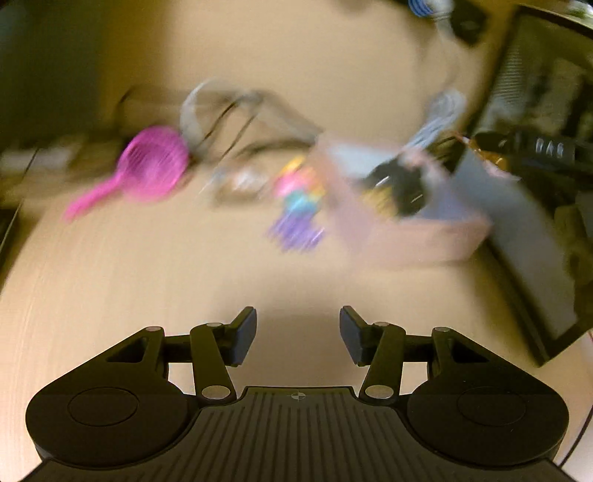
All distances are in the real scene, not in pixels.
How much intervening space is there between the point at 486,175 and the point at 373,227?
0.937 feet

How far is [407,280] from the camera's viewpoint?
0.287 meters

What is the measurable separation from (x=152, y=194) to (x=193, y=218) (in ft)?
0.200

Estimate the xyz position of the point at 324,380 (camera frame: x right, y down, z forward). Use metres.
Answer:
(0.021, 0.101, 0.190)

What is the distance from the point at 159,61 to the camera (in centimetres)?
27.6

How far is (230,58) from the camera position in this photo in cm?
30.2

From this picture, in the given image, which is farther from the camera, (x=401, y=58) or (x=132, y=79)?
(x=401, y=58)

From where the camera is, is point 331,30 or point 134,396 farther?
point 331,30

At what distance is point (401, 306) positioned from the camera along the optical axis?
0.258 m

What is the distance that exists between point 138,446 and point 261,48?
0.400m

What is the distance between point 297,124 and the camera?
15.45 inches

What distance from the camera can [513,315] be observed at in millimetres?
290

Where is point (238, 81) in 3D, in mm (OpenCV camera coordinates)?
(-78, -222, 329)

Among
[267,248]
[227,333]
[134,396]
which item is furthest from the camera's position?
[267,248]

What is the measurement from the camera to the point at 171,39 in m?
0.260

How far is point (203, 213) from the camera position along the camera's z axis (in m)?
0.282

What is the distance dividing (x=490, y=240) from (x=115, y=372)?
1.612 ft

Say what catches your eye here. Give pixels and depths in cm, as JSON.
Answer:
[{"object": "pink box", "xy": [426, 241], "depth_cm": 29.0}, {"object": "black plush toy", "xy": [403, 188], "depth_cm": 31.1}, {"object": "pink strainer", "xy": [151, 163], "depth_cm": 28.7}]
